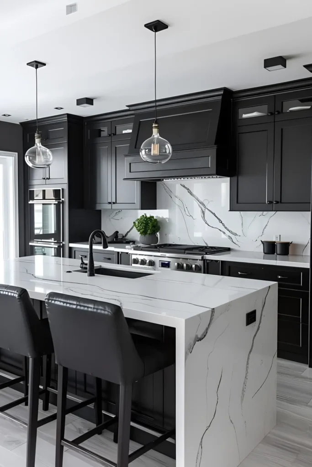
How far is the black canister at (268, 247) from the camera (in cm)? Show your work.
Edges: (260, 241), (275, 241)
Actual span ≈ 15.2 cm
Apparent span = 275 - 260 = 15 px
Focal length ≈ 410 px
Depth = focal length × actual span / apparent span = 410 × 15.2 / 15 = 415.5 cm
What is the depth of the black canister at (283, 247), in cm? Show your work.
Edges: (275, 243), (292, 243)
Actual span ≈ 16.5 cm
Apparent span = 292 - 275 = 17 px
Depth = focal length × actual span / apparent span = 410 × 16.5 / 17 = 397.9 cm
